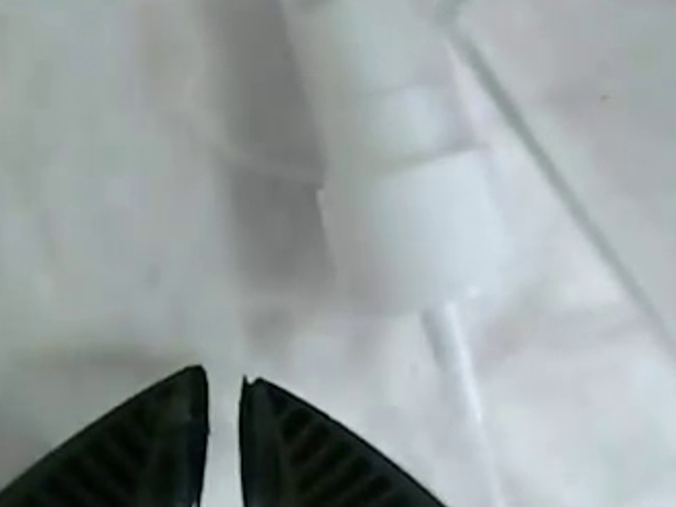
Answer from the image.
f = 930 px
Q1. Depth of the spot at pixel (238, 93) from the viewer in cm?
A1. 13.2 centimetres

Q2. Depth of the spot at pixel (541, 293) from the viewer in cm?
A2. 13.9 centimetres

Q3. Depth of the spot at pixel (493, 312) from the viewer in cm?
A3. 13.9 centimetres

